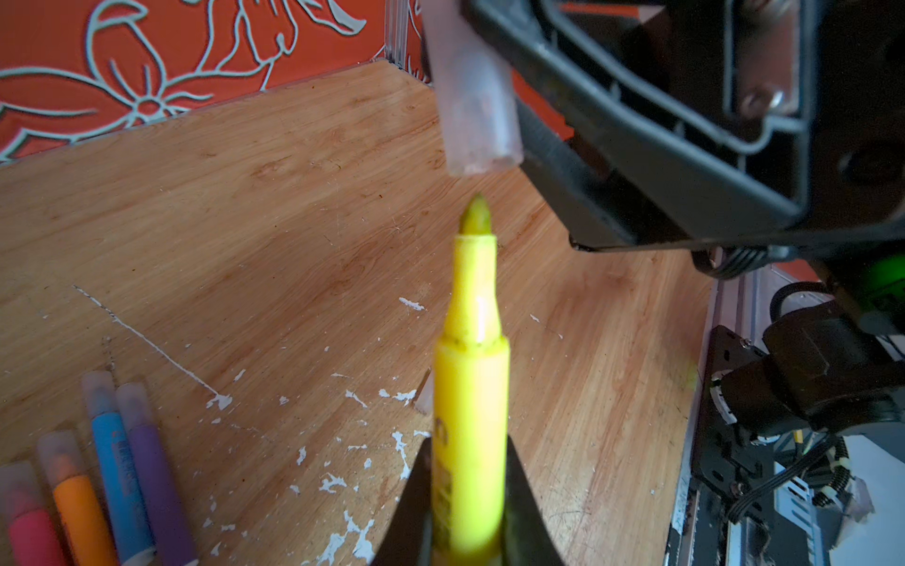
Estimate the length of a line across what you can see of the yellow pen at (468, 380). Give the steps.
Actual size ≈ 1.5 cm
Opposite edges: (434, 379), (508, 382)
Size in pixels = √((508 − 434)² + (382 − 379)²) = 74 px
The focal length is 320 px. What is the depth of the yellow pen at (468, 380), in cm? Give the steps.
Depth = focal length × actual size / size in pixels = 320 × 1.5 / 74 = 6.5 cm
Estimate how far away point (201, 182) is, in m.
0.373
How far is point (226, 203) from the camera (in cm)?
36.4
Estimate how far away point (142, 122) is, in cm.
43.1
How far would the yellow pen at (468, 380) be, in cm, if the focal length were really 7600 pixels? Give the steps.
Depth = focal length × actual size / size in pixels = 7600 × 1.5 / 74 = 154.1 cm
